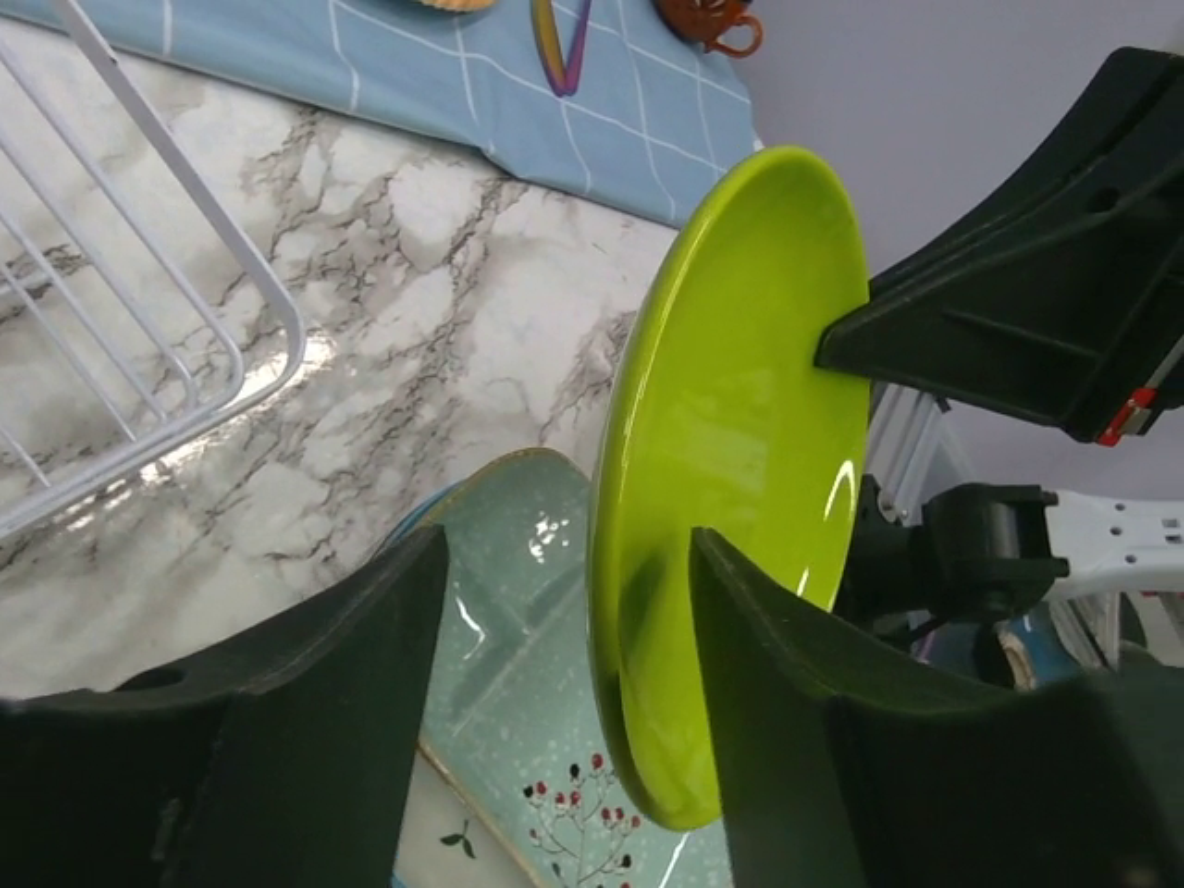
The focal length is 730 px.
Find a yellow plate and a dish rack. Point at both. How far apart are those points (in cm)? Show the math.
Yellow plate: at (733, 439), depth ≈ 18.5 cm
Dish rack: at (121, 361), depth ≈ 26.7 cm
Gap across the image ≈ 21.4 cm
Depth gap = 26.7 - 18.5 = 8.2 cm
Total distance = √(gap across the image² + depth gap²) = √(21.4² + 8.2²) = 22.9 cm
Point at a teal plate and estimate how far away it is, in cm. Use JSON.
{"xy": [511, 722], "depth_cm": 28.8}
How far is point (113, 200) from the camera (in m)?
0.287
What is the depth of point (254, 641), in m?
0.087
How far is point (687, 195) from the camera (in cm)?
55.2
